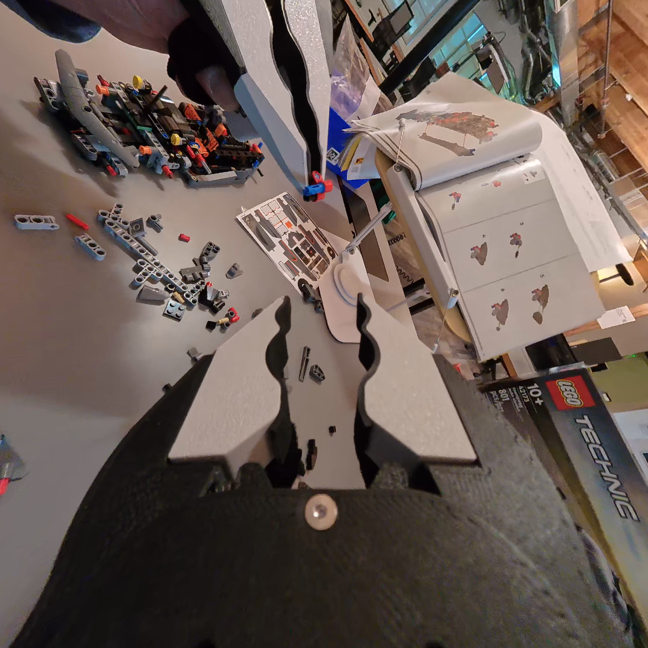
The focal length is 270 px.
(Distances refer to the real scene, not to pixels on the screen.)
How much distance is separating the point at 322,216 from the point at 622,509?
60.6 centimetres

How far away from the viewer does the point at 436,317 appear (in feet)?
10.469

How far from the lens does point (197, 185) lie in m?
0.341

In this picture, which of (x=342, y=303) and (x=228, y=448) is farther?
(x=342, y=303)

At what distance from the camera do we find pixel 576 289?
372mm

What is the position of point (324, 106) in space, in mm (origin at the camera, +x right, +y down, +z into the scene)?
(1, -133, 166)

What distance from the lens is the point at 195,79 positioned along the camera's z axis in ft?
0.514

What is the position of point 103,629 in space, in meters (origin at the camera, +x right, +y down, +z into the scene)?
(-0.030, 0.042, 0.037)

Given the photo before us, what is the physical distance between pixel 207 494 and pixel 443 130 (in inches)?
19.20

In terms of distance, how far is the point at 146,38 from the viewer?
17.5 centimetres

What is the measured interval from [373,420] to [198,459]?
43 mm

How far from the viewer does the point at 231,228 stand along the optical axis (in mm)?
357

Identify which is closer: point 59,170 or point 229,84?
point 229,84

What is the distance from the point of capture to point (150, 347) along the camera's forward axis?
0.238 meters

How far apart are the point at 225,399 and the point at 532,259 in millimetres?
445

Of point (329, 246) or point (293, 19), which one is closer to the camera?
point (293, 19)

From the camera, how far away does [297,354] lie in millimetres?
360

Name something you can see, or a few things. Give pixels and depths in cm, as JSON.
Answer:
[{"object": "half-built model", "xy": [147, 133], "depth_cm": 28.5}]
